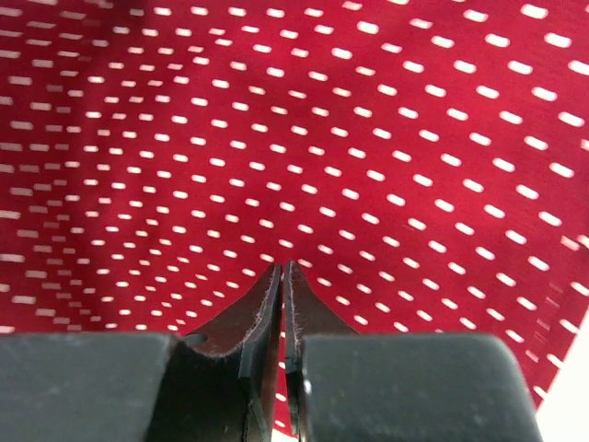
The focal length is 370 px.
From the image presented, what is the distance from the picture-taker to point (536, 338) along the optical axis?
6.19 inches

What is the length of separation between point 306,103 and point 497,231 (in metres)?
0.100

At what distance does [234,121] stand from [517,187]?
0.420 feet

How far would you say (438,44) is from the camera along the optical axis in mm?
144

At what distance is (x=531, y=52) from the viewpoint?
13.5cm

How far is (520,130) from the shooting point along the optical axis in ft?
0.469

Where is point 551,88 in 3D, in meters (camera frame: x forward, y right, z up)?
(0.136, 0.097, 0.051)

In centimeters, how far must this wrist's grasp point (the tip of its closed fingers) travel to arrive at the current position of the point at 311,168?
5.2

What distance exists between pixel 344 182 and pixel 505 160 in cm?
6.7

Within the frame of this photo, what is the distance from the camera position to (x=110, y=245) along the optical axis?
0.633 feet

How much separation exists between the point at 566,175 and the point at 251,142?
0.134m

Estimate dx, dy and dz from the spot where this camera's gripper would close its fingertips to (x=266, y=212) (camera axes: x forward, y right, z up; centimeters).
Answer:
(3.3, -1.0, 2.5)

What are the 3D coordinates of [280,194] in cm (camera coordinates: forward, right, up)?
(17.9, -0.8, 1.4)

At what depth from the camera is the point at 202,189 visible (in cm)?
18.5

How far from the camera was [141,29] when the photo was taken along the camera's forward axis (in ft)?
0.537

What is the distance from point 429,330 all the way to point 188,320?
0.412 feet

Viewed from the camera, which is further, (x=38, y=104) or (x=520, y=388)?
(x=38, y=104)

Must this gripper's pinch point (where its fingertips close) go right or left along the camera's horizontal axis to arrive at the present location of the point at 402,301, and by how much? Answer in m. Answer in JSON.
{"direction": "right", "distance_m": 0.056}

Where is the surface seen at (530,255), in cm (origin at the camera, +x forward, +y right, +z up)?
(15.2, 9.9, -1.3)

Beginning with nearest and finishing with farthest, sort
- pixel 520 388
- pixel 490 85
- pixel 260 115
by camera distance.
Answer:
pixel 520 388, pixel 490 85, pixel 260 115

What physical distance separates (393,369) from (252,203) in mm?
156

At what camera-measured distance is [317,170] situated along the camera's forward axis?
6.77 inches

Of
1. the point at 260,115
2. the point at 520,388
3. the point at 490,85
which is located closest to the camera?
the point at 520,388

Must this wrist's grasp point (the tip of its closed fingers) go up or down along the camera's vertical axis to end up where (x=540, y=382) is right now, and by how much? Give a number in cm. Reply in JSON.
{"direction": "down", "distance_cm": 5.1}

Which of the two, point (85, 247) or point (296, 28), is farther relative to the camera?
point (85, 247)

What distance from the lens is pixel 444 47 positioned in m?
0.144

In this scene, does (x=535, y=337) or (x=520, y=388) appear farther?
(x=535, y=337)
